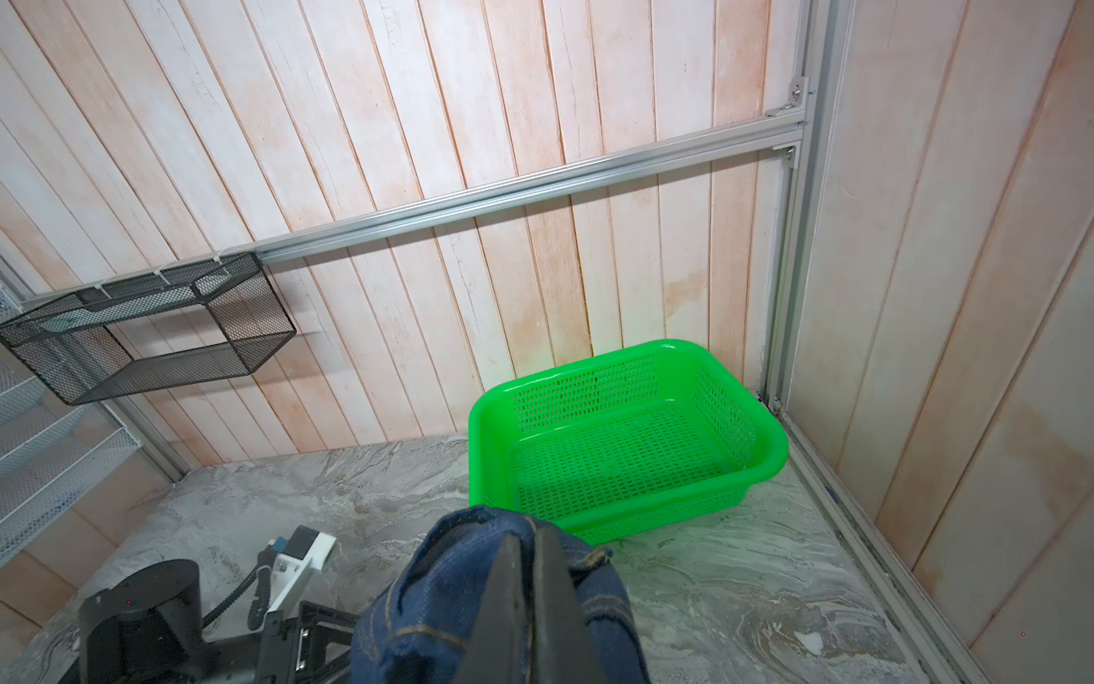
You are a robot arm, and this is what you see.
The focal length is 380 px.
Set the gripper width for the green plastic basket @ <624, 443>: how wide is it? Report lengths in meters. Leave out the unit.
0.247
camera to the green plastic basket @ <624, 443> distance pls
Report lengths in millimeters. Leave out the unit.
586
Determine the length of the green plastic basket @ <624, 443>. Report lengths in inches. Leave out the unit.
14.6
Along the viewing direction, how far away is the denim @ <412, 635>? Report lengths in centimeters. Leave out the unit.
11.0
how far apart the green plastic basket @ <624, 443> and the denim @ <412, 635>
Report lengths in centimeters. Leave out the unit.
51.8
